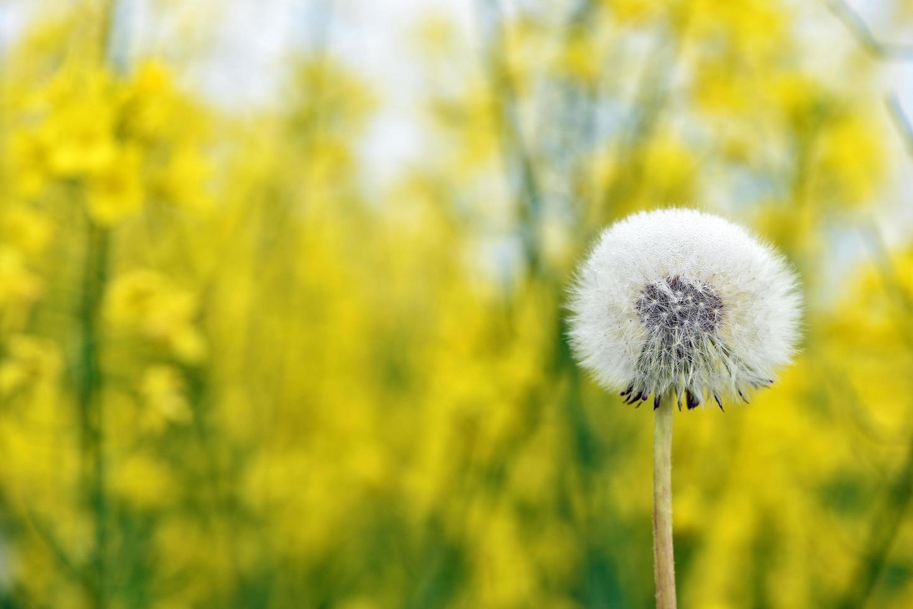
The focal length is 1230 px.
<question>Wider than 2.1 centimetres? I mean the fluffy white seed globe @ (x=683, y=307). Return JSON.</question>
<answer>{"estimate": true}</answer>
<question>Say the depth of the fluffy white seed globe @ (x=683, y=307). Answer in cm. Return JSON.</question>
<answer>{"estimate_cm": 24.1}</answer>
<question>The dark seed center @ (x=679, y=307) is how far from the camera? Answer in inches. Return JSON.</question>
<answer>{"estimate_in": 9.5}</answer>
